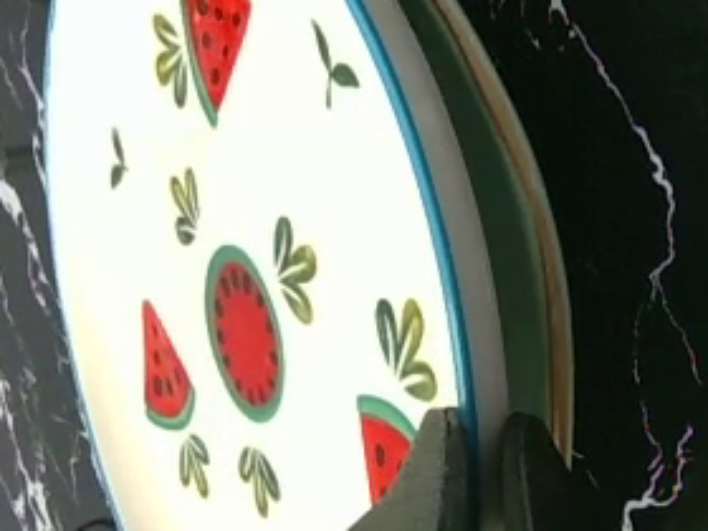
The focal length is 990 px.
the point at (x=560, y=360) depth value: 14.6 centimeters
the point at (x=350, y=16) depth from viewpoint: 14.6 centimeters
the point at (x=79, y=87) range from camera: 26.2 centimeters
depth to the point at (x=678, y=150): 15.8 centimeters
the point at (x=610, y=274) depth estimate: 17.5 centimeters
